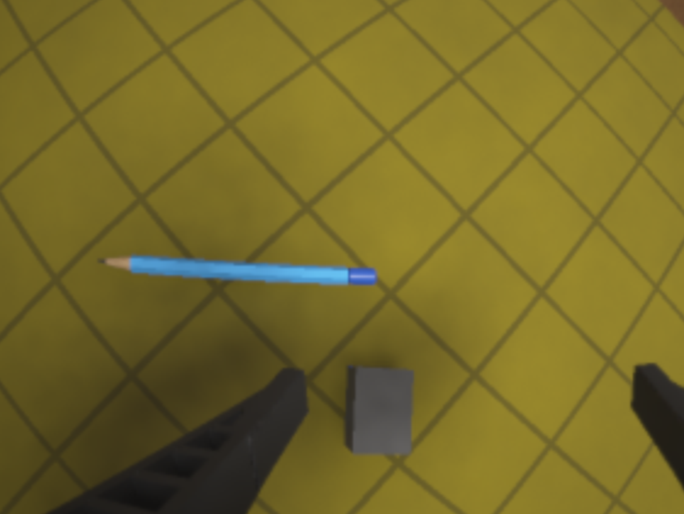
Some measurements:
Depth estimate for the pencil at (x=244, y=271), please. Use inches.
It's about 9.7in away.

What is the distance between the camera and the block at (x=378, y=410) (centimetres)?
I'd say 22.4cm.

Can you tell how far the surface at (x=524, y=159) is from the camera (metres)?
That's 0.286m.

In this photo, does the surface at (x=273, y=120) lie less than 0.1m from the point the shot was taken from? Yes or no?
no

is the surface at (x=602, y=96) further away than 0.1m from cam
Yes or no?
yes

